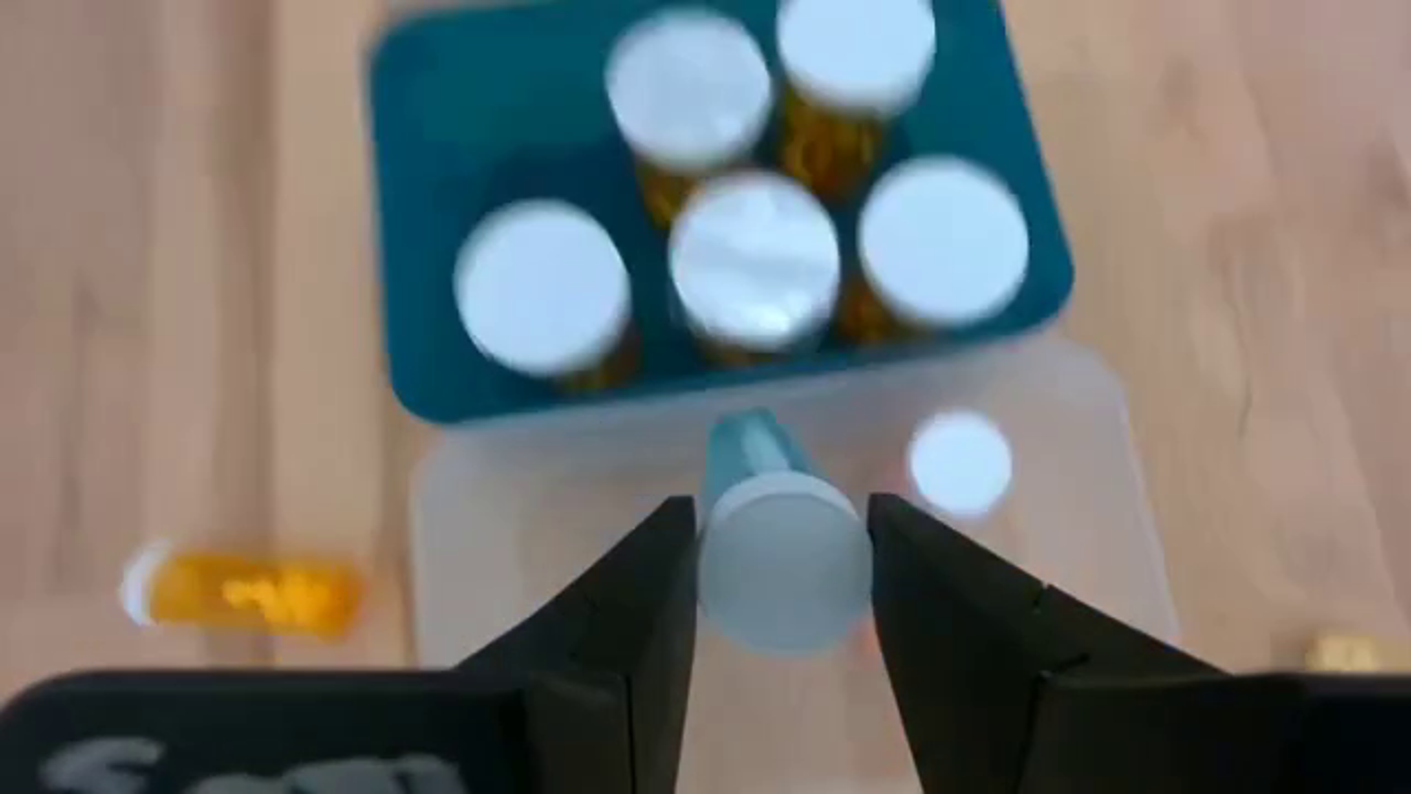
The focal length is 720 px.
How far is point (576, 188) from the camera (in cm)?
26.6
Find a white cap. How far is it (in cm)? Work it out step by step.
Pixel: (942, 232)
Edges: (858, 241), (1028, 241)
Size in pixels = 1028 - 858 = 170 px
True size ~ 4.5 cm
Depth = focal length * true size / size in pixels = 720 * 4.5 / 170 = 19.1 cm
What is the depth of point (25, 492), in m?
0.25
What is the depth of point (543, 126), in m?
0.26
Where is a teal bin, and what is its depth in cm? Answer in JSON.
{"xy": [492, 117], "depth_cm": 24.6}
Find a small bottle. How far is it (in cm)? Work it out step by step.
Pixel: (199, 587)
Edges: (238, 626), (244, 556)
Size in pixels = sqrt((244 - 238)**2 + (626 - 556)**2) = 70 px
True size ~ 2.3 cm
Depth = focal length * true size / size in pixels = 720 * 2.3 / 70 = 23.7 cm
